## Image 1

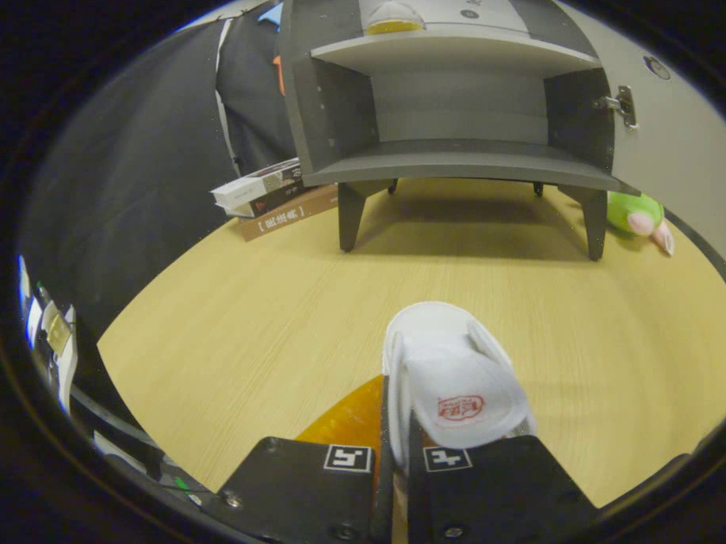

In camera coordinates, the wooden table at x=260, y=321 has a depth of 25.9 centimeters.
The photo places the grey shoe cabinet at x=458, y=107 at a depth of 37.4 centimeters.
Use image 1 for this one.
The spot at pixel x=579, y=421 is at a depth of 9.5 centimeters.
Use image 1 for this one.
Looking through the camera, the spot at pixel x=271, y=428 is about 14.7 centimeters away.
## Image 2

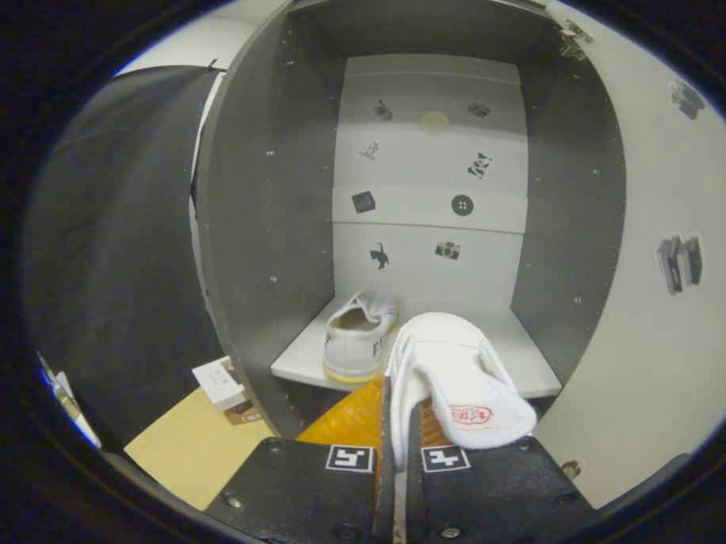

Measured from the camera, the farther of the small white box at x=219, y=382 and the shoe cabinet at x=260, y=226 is the small white box.
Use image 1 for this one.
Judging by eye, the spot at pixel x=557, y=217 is 36.1 centimeters from the camera.
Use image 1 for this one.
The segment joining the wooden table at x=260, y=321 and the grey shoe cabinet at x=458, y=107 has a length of 53.7 centimeters.
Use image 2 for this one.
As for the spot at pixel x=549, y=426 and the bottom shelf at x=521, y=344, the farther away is the bottom shelf at x=521, y=344.
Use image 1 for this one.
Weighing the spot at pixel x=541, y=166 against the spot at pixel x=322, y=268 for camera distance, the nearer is the spot at pixel x=541, y=166.
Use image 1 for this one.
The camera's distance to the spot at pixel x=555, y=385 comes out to 13.0 centimeters.
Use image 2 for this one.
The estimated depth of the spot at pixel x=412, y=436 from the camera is 7.7 centimeters.
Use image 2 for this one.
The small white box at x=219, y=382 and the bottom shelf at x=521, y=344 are 60.8 centimeters apart.
